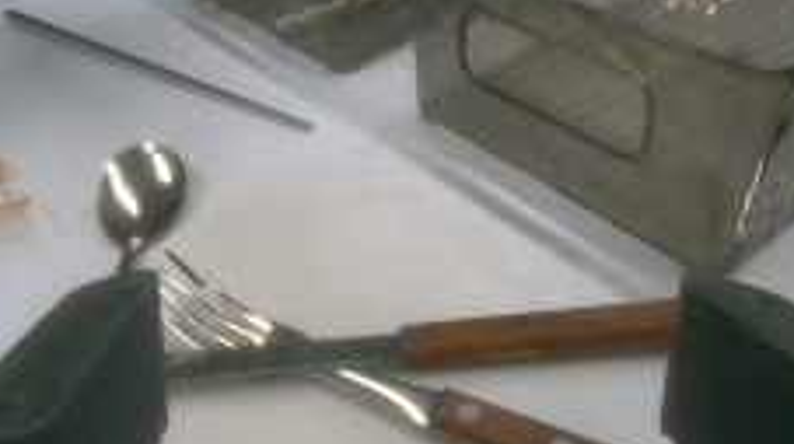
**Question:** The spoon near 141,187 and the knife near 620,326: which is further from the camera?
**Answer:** the spoon

